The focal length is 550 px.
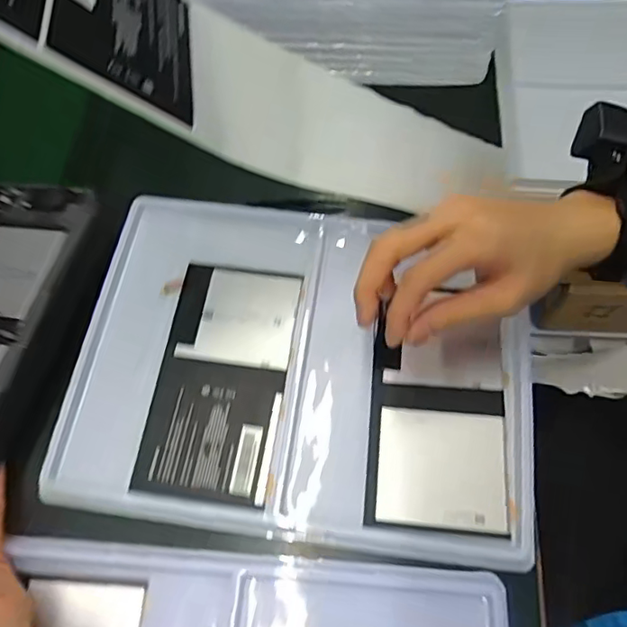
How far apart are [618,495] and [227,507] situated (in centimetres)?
27.6

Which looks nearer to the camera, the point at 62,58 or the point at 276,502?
the point at 62,58

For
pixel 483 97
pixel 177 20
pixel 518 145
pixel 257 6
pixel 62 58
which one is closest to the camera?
pixel 62 58

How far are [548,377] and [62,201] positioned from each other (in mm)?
920

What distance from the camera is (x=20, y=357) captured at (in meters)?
0.366

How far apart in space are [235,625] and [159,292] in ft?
0.775

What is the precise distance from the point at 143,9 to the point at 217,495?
0.286m

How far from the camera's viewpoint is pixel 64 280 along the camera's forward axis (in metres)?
0.387

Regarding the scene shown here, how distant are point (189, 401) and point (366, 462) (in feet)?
0.427

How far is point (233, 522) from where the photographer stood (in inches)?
14.16

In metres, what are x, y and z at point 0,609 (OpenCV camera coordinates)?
(-0.160, 0.151, 0.283)

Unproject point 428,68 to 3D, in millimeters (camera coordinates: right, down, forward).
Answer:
(107, -228, 513)

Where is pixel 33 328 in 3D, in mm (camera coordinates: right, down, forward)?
(-187, 10, 370)

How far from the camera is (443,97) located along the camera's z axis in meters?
0.538

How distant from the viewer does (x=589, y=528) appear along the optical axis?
1.277ft

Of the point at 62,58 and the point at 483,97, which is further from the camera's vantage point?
the point at 483,97

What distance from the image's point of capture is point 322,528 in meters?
0.351

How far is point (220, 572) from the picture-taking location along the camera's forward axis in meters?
0.341

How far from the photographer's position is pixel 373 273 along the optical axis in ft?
1.090

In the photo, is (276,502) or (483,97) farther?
(483,97)

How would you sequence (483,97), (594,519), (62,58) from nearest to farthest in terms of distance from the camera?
(62,58) < (594,519) < (483,97)

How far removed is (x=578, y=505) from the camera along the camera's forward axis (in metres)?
0.402

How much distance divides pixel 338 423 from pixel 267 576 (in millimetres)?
105
